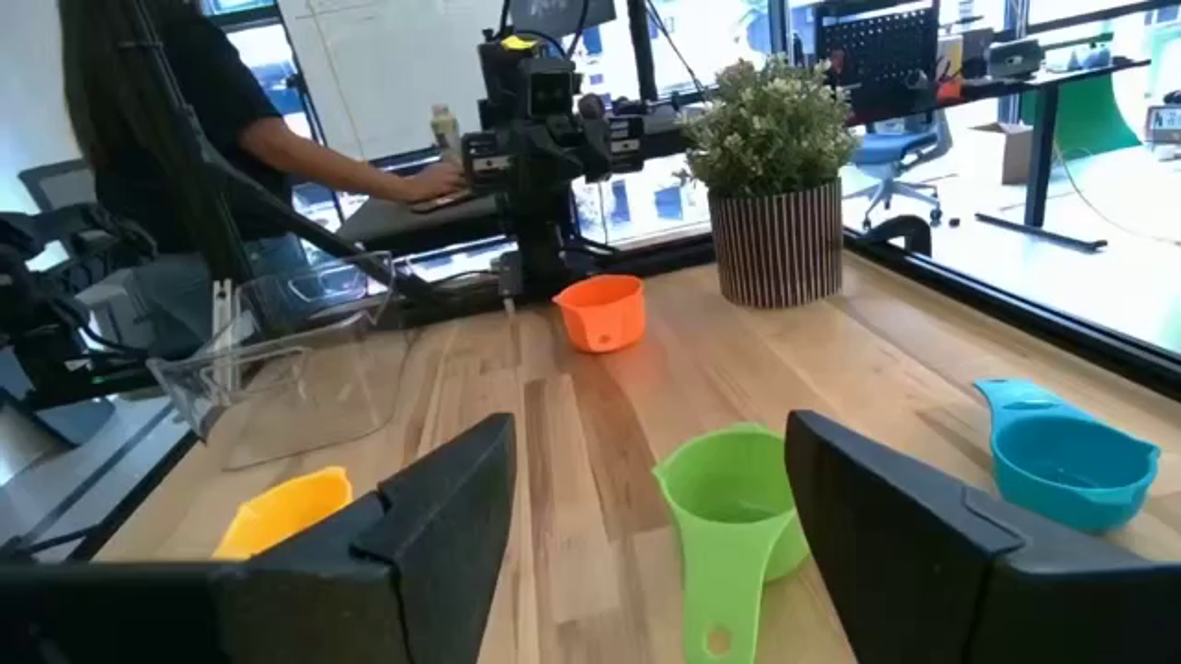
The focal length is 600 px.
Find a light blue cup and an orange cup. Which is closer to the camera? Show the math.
Light blue cup: pixel (1073, 467), depth ≈ 31.2 cm
Orange cup: pixel (613, 329), depth ≈ 57.9 cm
Depths: 31.2 < 57.9
Closer: light blue cup
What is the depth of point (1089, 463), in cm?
30.7
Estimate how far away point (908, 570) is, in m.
0.07
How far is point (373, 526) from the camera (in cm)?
6.5
